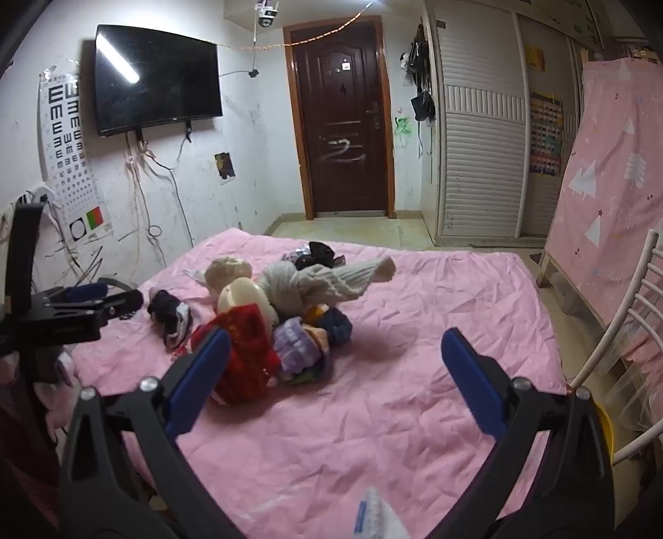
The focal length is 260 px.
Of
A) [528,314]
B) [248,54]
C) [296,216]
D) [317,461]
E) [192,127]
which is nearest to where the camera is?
[317,461]

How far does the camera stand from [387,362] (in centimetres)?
21.0

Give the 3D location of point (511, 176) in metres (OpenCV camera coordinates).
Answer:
(1.319, -0.633, 1.509)

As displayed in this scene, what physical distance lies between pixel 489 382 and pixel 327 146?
8.124 ft

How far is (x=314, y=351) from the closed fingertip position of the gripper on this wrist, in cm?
7.8

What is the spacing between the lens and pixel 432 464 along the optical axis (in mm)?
123

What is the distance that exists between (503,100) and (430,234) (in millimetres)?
1276

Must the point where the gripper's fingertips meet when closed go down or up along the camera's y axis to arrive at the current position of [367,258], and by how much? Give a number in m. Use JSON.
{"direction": "up", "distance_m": 0.041}

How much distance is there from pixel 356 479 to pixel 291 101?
2524 mm

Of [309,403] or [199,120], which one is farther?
[199,120]

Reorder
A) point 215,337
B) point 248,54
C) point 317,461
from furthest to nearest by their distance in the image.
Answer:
point 248,54 → point 317,461 → point 215,337

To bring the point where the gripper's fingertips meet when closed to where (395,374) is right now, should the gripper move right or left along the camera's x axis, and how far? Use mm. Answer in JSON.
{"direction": "right", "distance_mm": 49}

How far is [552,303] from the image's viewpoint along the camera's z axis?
3.787ft

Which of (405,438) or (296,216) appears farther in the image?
(296,216)

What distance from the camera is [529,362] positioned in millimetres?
169

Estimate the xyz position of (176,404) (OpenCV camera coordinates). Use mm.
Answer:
(-52, 47, 61)

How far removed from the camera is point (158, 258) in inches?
40.88

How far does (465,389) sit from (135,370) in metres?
0.304

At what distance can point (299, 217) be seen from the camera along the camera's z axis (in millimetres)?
2630

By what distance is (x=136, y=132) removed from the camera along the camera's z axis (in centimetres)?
78.4

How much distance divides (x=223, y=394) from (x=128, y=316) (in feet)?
0.795

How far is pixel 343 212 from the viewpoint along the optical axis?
2.585 meters

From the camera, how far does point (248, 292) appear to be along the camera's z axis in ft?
0.726

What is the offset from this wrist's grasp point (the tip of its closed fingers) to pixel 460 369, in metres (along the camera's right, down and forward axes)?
(0.050, 0.008, -0.039)

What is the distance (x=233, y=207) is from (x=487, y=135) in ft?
6.277

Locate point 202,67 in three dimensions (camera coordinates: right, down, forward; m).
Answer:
(-0.800, -1.164, 1.046)

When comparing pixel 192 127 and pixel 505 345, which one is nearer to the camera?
pixel 505 345
